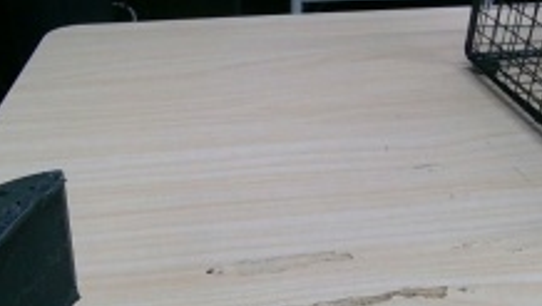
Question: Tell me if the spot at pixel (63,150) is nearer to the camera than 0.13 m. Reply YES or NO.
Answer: NO

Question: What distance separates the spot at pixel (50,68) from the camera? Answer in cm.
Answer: About 39 cm from the camera.

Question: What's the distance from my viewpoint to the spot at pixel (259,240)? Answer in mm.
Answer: Maybe 226 mm.

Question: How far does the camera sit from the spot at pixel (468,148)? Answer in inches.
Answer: Around 11 in.

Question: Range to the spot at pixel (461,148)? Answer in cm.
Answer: I'd say 29 cm.

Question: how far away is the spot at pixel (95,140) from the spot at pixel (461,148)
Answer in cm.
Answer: Approximately 20 cm.

